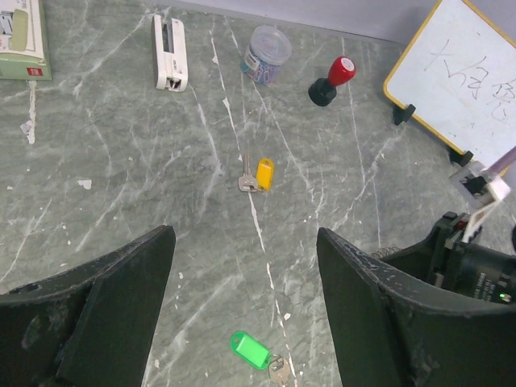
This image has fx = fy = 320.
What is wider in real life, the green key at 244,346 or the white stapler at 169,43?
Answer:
the white stapler
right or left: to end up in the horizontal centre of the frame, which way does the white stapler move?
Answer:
right
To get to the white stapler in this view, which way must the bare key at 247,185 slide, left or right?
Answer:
left
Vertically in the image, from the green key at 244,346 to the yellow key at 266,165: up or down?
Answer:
up
